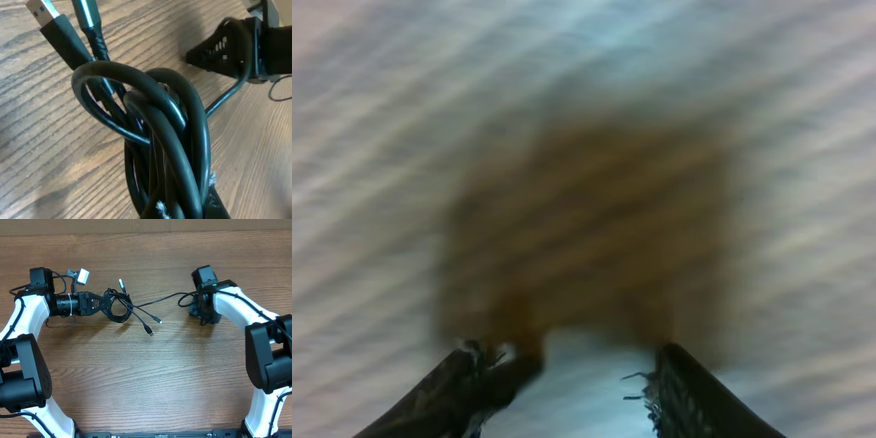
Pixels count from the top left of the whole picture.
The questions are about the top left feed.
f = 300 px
### the depth at the point at [28, 40] in inches? Roughly is fine.
9 inches

### Give the depth of the point at [268, 163] relative to the camera. Report lengths in inches. Roughly is fine.
21 inches

### What's the distance to the point at [185, 50] from the camera position in inches? Roughly is fine.
16 inches

### What is the true 3D distance from the point at [45, 147] to the point at [185, 50] in inches? Roughly is fine.
9 inches

### Quick sanity check: the point at [92, 167] more than 20 inches out from the camera?
no

### what depth is the point at [25, 137] at
Report lengths in inches. Roughly is fine.
8 inches

### I wonder if the point at [45, 147] is further away from the camera than the point at [272, 161].
no

